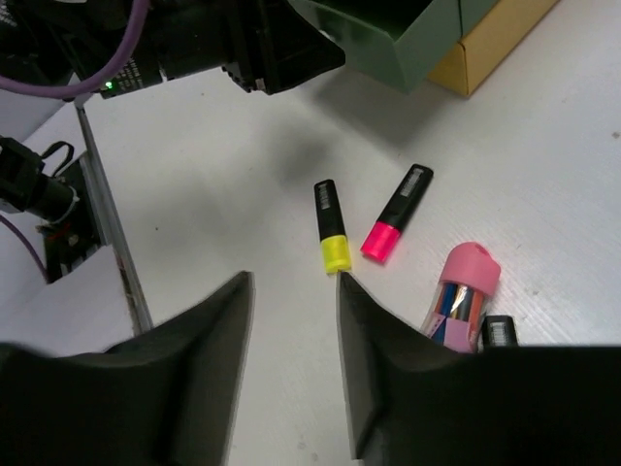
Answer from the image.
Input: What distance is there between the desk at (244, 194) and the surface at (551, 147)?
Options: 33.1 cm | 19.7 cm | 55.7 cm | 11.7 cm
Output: 33.1 cm
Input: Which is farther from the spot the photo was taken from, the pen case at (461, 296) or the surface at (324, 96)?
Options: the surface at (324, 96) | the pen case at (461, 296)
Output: the surface at (324, 96)
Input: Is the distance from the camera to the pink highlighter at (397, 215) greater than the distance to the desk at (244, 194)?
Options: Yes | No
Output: No
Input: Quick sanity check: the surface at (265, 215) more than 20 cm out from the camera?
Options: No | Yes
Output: Yes
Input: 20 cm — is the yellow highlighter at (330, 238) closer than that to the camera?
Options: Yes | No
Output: No
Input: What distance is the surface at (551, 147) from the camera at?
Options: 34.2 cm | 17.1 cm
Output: 34.2 cm
